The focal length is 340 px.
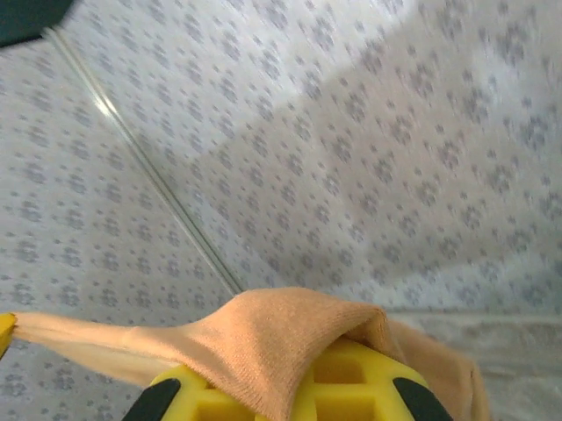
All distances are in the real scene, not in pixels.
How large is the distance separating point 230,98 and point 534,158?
542 millimetres

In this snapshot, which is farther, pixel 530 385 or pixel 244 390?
pixel 530 385

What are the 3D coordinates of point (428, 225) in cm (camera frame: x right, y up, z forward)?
(28.2, -2.8, 65.6)

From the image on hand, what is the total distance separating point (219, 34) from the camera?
630 millimetres

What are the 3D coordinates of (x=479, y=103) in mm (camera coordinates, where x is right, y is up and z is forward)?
(289, 157, 497)

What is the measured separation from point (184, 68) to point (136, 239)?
450 millimetres

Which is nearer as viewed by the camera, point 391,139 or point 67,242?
point 391,139

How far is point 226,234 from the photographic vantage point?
98.7 centimetres

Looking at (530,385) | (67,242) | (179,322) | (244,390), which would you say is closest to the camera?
(244,390)

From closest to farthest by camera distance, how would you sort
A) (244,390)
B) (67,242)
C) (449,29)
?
(244,390)
(449,29)
(67,242)

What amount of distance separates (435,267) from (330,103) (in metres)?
0.398

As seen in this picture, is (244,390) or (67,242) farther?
(67,242)

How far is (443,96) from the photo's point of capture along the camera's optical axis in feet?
1.690

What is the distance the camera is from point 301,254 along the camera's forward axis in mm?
879

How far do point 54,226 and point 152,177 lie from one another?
270 mm

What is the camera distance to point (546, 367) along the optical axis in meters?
0.556

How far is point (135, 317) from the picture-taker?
0.858m

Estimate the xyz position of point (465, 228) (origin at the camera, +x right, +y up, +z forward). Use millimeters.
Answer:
(335, -32, 622)

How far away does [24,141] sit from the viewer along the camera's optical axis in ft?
2.416

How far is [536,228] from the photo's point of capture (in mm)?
561

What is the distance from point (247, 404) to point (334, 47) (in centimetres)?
58.0

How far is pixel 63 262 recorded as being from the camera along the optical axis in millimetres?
758

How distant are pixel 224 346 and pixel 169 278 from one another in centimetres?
93.2
